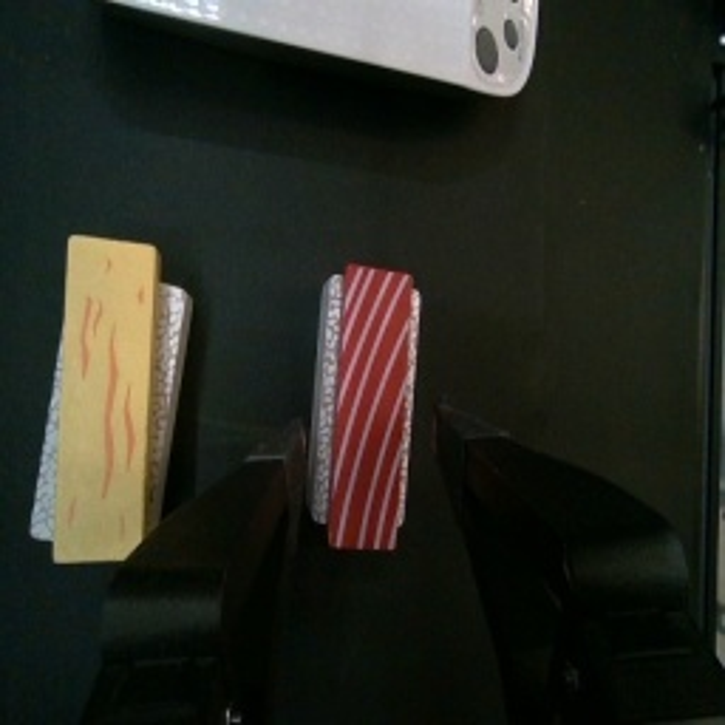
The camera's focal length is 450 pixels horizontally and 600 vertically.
Of the point at (678, 451) and the point at (151, 443), the shallower in depth is the point at (151, 443).
In camera coordinates, the egg sushi at pixel (117, 392) has a depth of 0.14m.
The scene depth at the point at (590, 590) is 0.07m.
The point at (570, 423) has a depth from the camera of 0.23m.
Relative to the camera, the point at (276, 273) sits at a depth of 0.20m.
The range from the camera to the point at (547, 392) is 0.23m.
The distance of the egg sushi at pixel (117, 392) from the point at (570, 423) is about 0.21m.
The scene depth at the point at (584, 284) is 0.23m.
